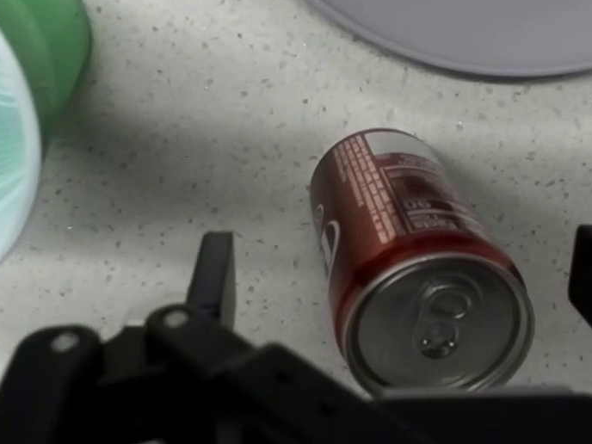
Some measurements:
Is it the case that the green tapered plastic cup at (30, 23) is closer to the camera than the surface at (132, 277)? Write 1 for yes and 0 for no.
1
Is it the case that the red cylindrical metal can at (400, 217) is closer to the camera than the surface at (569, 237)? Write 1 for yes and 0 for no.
1
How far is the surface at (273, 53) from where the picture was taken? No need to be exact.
25 cm
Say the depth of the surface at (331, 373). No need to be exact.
32 cm
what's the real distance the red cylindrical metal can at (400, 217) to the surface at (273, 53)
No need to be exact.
9 cm
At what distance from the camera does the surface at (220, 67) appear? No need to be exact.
25 cm
